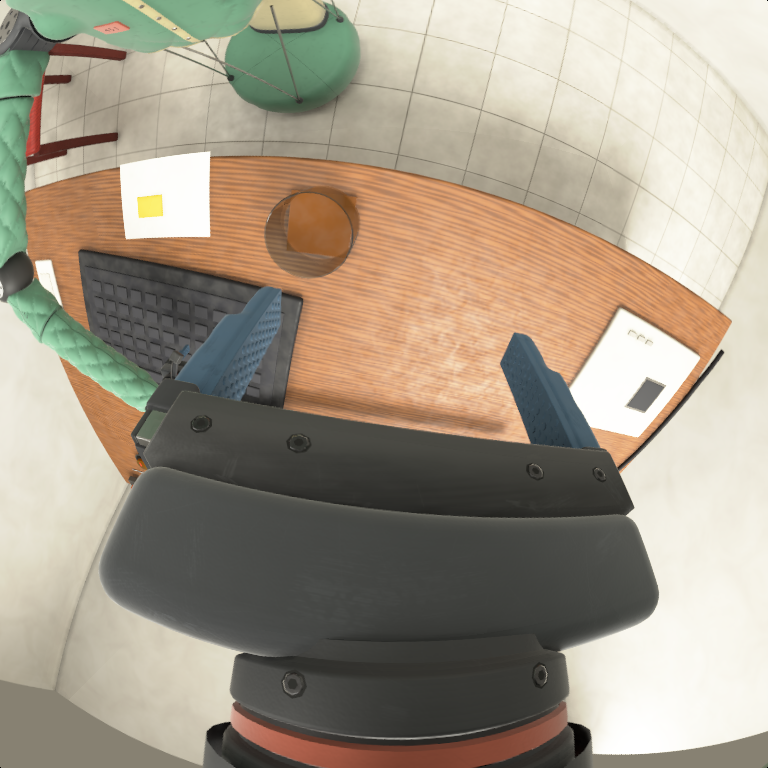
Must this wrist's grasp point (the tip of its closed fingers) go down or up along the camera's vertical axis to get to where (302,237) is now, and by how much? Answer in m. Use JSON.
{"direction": "up", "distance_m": 0.311}

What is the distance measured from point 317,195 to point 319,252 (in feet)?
0.45

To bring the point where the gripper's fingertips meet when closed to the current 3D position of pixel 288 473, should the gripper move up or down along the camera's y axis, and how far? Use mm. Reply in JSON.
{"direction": "down", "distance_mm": 43}

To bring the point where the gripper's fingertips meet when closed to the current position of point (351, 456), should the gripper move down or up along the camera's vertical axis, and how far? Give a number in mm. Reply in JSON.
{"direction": "down", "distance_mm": 41}

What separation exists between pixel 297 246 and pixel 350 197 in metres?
0.17

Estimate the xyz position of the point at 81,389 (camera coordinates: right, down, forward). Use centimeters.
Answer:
(-138.0, 2.5, 103.8)

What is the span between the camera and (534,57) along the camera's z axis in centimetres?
78.0

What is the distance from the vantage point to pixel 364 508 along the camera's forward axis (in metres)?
0.05

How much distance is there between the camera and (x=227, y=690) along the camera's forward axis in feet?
5.23

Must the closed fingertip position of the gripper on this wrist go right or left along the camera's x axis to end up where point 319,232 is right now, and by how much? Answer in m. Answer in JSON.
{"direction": "left", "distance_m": 0.154}

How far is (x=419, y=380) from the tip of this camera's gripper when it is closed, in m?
0.81

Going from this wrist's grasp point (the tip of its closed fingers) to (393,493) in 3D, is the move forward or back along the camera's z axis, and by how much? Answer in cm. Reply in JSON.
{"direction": "back", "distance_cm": 9.5}

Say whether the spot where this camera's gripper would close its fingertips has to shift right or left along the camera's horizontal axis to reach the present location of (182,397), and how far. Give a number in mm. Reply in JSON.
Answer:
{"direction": "left", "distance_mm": 51}

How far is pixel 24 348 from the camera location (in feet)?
4.16

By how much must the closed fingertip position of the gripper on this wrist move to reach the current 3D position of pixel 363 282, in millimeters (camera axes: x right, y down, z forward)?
(-57, -221, 620)

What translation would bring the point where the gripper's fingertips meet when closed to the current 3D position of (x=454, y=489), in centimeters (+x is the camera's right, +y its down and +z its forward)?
(0.7, 4.7, -9.2)

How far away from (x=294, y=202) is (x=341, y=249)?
0.515ft

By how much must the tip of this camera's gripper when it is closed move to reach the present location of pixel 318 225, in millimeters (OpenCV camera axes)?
(-155, -331, 519)

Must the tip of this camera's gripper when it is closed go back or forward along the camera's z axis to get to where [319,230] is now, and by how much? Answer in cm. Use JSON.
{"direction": "forward", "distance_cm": 52.7}

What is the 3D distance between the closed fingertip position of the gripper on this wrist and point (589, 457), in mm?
102
